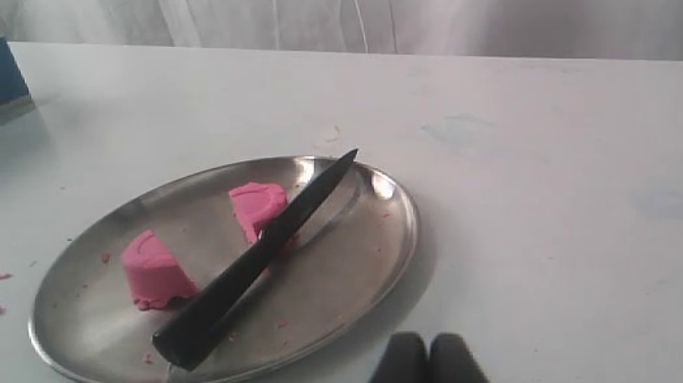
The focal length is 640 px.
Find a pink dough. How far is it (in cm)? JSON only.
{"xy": [158, 279], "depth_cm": 41.1}
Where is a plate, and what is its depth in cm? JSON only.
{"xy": [357, 242], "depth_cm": 44.1}
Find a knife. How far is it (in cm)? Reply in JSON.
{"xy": [184, 341], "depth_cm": 34.7}
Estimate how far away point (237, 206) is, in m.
0.46
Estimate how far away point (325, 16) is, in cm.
85.2
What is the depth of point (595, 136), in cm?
55.3
